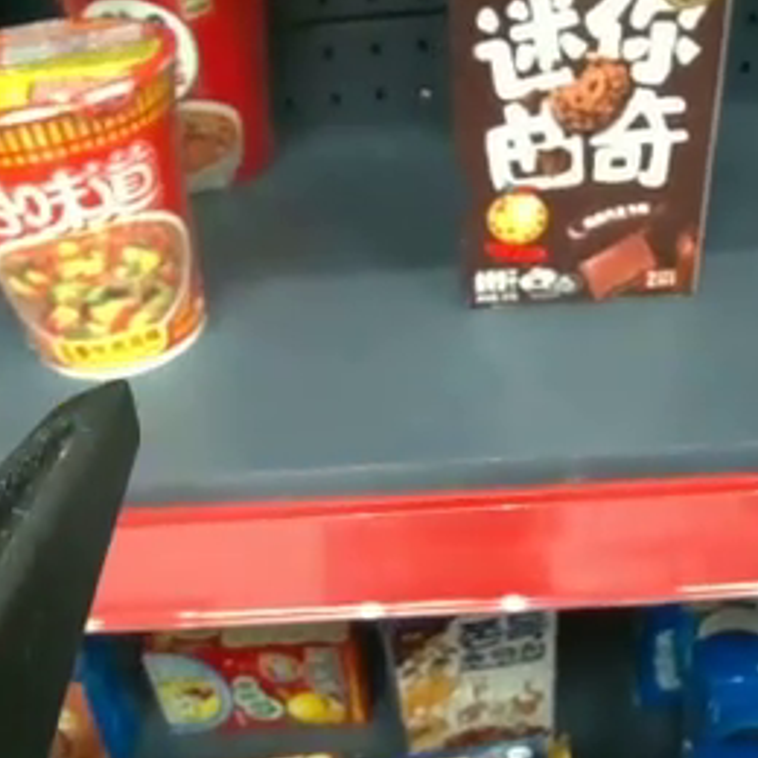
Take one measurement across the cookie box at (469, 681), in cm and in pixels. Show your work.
True size ≈ 10.3 cm
Endpoints: (397, 686), (552, 677)
Apparent size = √((552 − 397)² + (686 − 677)²) = 155 px
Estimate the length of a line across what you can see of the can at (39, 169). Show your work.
True size ≈ 12.1 cm
Endpoints: (23, 27), (64, 375)
Apparent size = √((64 − 23)² + (375 − 27)²) = 350 px
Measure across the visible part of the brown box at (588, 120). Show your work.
True size ≈ 8.9 cm
Endpoints: (456, 120), (715, 120)
Apparent size = 715 − 456 = 259 px
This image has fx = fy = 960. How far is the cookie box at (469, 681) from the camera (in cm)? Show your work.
Distance from the camera = focal length × true size ÷ apparent size = 960 × 10.3 ÷ 155 = 63.8 cm
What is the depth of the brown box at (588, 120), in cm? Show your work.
Distance from the camera = focal length × true size ÷ apparent size = 960 × 8.9 ÷ 259 = 33.0 cm
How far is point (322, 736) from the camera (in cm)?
71.0
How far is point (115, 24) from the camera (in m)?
0.332
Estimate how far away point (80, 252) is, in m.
0.315
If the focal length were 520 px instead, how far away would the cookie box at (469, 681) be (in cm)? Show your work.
Distance from the camera = focal length × true size ÷ apparent size = 520 × 10.3 ÷ 155 = 34.6 cm
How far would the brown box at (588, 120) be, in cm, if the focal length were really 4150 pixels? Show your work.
Distance from the camera = focal length × true size ÷ apparent size = 4150 × 8.9 ÷ 259 = 142.6 cm
